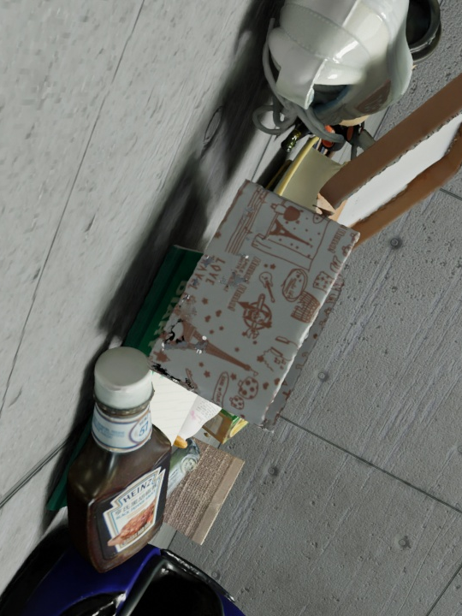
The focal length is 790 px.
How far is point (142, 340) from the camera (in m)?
0.59
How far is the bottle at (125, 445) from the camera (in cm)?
54.4
